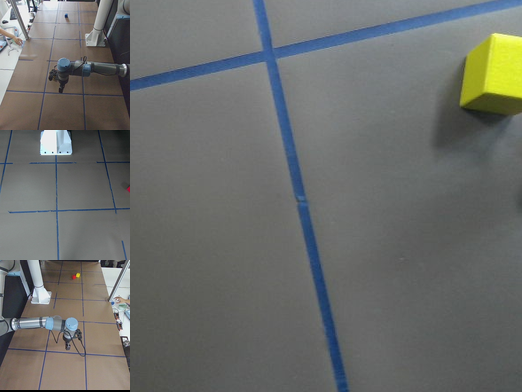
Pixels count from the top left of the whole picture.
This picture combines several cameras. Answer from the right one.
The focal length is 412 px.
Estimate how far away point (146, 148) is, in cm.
37.6
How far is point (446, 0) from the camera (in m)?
0.37
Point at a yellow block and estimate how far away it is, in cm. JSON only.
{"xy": [508, 73], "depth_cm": 31.9}
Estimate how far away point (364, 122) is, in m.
0.37
